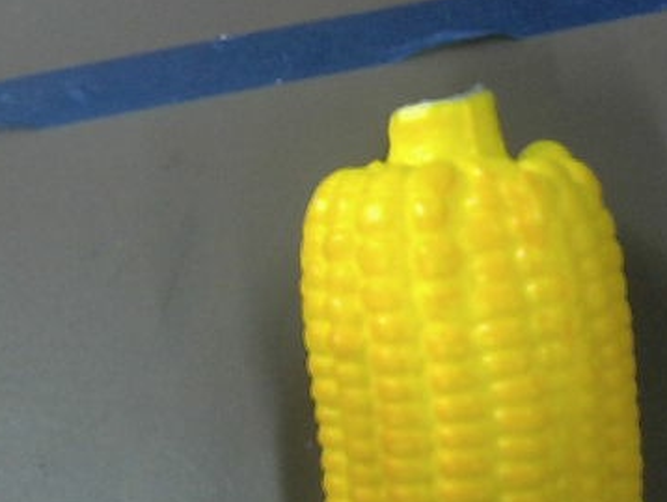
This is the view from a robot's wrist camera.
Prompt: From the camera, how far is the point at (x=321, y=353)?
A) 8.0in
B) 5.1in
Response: B

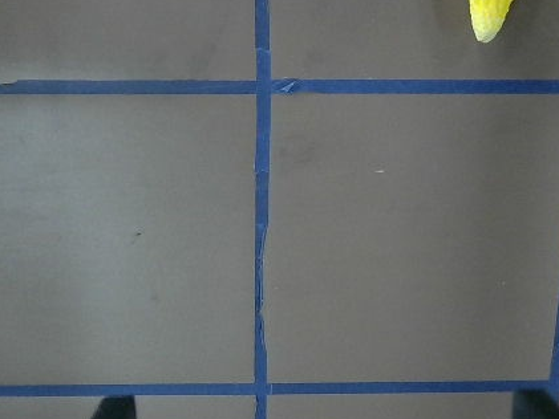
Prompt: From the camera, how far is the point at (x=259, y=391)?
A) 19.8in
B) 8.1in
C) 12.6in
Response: A

